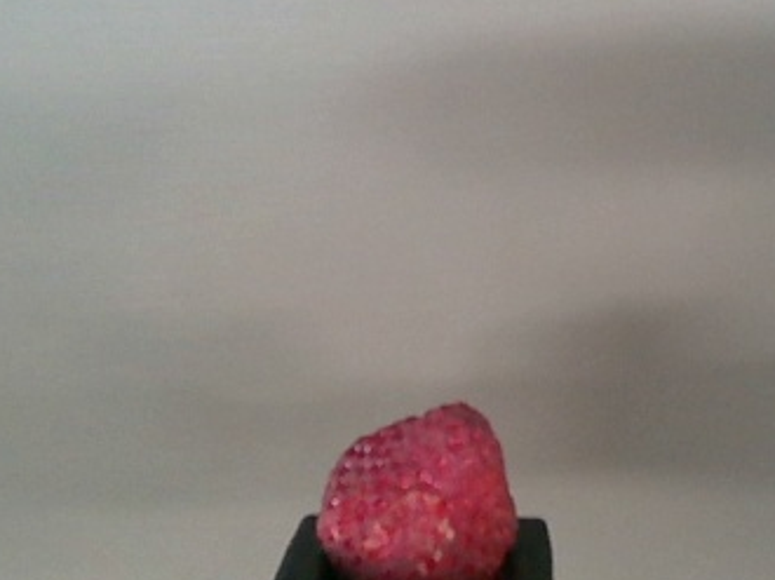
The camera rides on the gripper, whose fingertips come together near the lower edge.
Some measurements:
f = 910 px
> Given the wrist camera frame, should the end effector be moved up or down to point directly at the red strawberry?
up
